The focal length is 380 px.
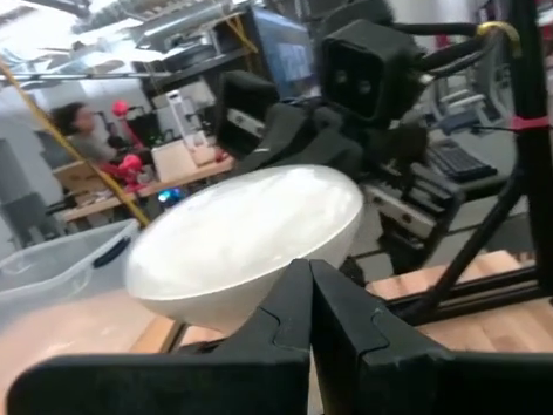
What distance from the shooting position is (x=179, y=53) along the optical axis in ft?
17.660

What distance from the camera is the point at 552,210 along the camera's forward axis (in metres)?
0.573

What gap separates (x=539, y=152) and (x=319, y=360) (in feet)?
2.005

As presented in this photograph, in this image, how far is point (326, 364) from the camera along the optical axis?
84 mm

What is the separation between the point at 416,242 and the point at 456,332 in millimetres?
503

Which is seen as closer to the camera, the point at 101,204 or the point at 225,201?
the point at 225,201

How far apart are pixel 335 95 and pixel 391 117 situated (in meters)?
0.039

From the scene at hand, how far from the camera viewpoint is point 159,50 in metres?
5.345

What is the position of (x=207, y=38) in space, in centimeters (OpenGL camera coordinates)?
(-96.7, 238.9, -536.4)

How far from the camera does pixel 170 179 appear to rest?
2308 millimetres

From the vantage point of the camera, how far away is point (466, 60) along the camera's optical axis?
9.30 inches

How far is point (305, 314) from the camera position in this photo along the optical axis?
7.1 centimetres

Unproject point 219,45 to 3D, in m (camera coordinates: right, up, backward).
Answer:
(-0.805, 2.300, -5.391)

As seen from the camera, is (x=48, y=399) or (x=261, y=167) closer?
(x=48, y=399)

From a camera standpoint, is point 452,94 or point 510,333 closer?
point 510,333

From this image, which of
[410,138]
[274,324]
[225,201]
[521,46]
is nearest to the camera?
[274,324]

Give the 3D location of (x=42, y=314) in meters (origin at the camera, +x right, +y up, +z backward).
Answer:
(-0.480, -0.220, -0.774)

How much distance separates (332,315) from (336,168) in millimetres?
155

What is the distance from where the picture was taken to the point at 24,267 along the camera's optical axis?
1057 millimetres

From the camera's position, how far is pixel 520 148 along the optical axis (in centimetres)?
56.4

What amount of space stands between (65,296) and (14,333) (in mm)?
188

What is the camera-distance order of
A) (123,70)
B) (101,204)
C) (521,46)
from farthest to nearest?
(123,70) → (101,204) → (521,46)

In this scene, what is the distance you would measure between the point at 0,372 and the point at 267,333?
1121 millimetres
